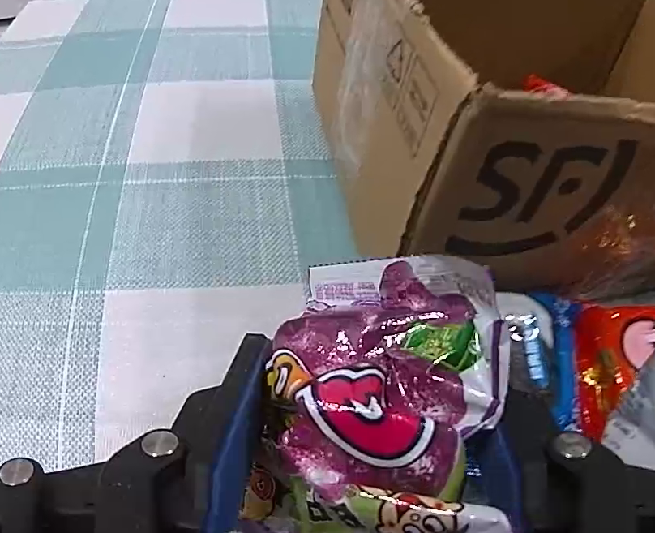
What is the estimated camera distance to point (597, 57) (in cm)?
31.3

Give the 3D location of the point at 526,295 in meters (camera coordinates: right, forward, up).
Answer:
(0.083, 0.196, -0.013)

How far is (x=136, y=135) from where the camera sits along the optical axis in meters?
0.283

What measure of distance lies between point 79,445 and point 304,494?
0.121 m

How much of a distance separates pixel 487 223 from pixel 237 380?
10.7cm

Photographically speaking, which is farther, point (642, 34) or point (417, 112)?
point (642, 34)

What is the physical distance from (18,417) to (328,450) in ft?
0.491

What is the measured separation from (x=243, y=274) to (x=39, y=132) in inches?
7.02

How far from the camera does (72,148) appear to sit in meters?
0.269

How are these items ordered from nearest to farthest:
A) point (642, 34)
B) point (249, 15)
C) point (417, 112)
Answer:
point (417, 112)
point (642, 34)
point (249, 15)

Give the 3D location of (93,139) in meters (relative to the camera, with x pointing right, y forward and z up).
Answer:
(-0.146, 0.276, 0.074)

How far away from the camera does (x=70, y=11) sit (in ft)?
1.264

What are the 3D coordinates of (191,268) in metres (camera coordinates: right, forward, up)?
(-0.064, 0.229, -0.001)

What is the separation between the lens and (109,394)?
0.606 ft

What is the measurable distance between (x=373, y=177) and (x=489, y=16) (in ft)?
0.558

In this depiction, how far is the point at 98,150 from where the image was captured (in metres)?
0.271

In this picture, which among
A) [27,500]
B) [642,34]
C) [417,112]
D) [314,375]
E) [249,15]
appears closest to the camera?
[27,500]

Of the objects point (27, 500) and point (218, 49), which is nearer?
point (27, 500)

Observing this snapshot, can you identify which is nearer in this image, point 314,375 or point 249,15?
point 314,375

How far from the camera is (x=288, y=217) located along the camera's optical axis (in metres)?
0.256

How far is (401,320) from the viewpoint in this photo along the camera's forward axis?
112mm

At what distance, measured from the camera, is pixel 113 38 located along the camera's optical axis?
14.01 inches
